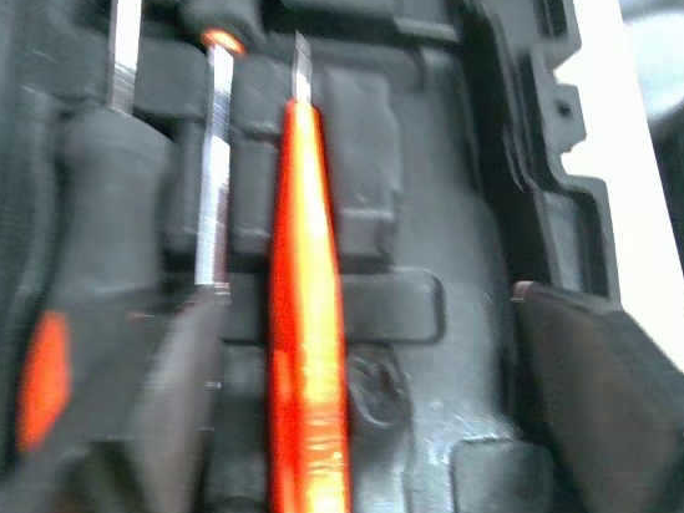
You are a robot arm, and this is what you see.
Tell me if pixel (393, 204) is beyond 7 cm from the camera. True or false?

True.

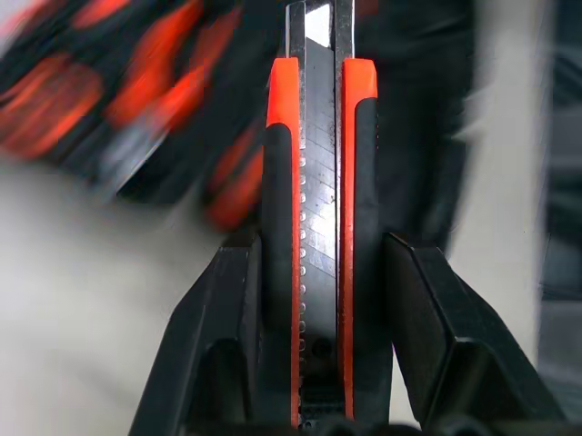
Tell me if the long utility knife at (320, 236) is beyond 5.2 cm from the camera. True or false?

True.

